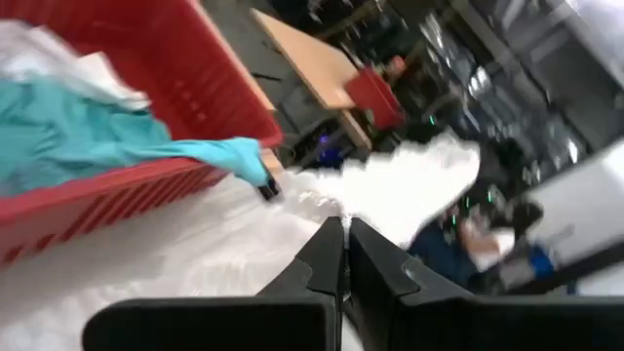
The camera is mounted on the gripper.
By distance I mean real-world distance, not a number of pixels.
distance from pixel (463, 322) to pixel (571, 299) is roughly 0.5 inches
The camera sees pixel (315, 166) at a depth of 102.3 inches.
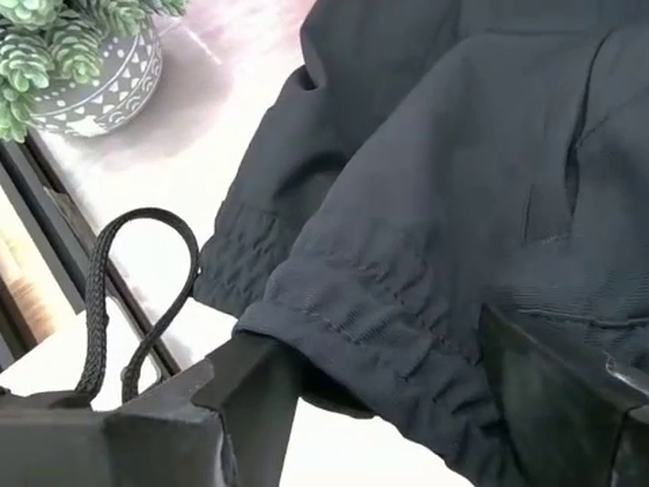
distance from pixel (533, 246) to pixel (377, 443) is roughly 5.0 inches
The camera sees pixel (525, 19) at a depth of 6.1 inches.
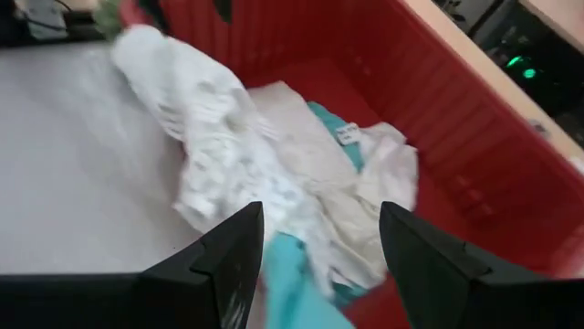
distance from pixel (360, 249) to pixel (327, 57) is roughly 18.0 inches
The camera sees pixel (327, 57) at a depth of 27.5 inches.
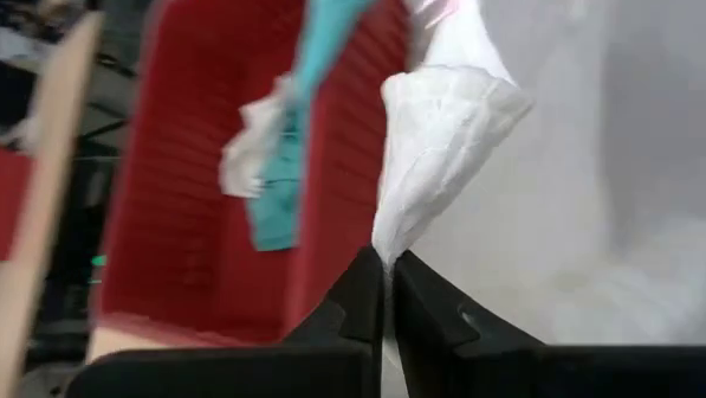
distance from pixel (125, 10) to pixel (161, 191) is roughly 87.9 inches
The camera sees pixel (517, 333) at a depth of 2.4 inches.
